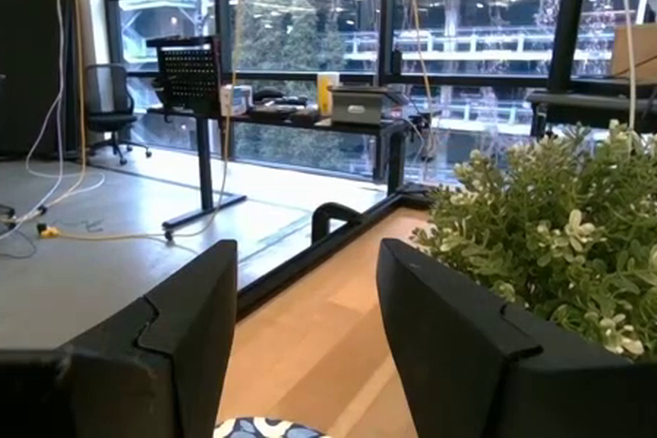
how much further does the gripper need to advance to be level with the plant near x=587, y=232
Options: 10.7 centimeters | 5.1 centimeters | 2.4 centimeters
-> 10.7 centimeters
Where is the plant near x=587, y=232 left-right relative to the gripper fingers, and how far?
Options: right 14.3 centimeters | left 14.3 centimeters
-> right 14.3 centimeters
